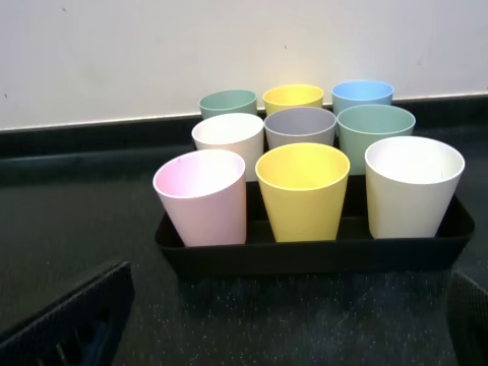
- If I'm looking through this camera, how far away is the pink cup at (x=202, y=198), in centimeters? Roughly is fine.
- 24 cm.
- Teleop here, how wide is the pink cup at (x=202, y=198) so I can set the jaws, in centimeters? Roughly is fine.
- 7 cm.
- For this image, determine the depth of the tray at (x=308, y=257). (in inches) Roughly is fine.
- 11 in.
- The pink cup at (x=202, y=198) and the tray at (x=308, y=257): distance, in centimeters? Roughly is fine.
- 10 cm.
